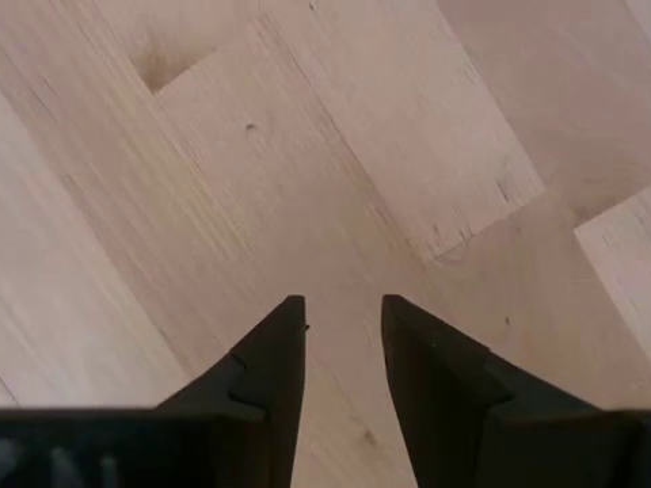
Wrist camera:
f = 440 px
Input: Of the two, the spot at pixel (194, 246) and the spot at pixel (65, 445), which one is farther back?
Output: The spot at pixel (194, 246)
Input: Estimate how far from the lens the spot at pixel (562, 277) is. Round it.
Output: 0.15 m
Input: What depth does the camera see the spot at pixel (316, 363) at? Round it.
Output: 0.16 m
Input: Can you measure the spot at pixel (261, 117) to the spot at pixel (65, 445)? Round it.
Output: 0.13 m
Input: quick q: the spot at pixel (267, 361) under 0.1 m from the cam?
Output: Yes
